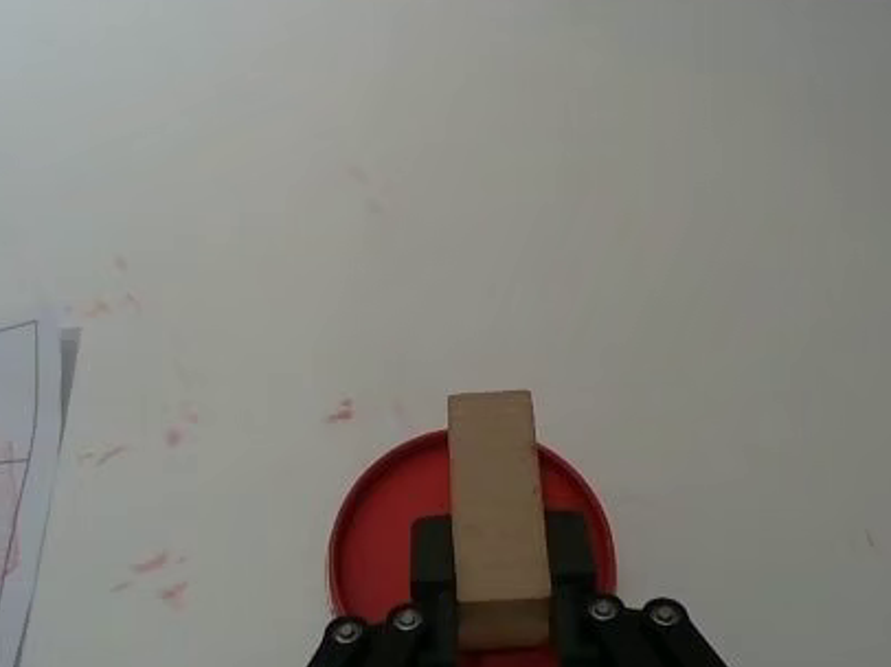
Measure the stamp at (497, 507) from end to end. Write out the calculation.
Physical span: about 4.9 cm
Edge pixels: (491, 394), (506, 648)
Apparent span = sqrt((506 - 491)^2 + (648 - 394)^2) = 254 px
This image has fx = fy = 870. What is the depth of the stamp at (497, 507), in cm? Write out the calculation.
Distance = focal length * physical span / apparent span = 870 * 4.9 / 254 = 16.8 cm
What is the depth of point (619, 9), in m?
0.327
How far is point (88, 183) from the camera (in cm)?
27.5
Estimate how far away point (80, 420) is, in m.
0.232
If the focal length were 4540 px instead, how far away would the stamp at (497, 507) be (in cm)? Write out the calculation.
Distance = focal length * physical span / apparent span = 4540 * 4.9 / 254 = 87.6 cm
